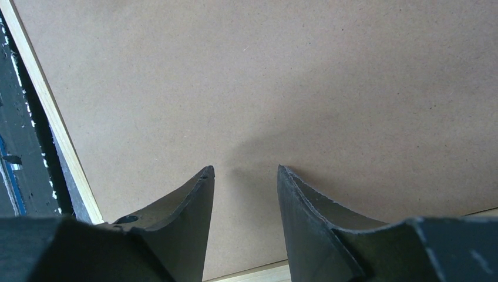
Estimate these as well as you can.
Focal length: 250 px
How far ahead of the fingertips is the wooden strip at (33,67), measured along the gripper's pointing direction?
Approximately 109 millimeters.
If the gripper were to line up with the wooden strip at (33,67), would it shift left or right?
Left.
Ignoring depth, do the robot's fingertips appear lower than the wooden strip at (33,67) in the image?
Yes.
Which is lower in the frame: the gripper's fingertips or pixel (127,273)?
Pixel (127,273).
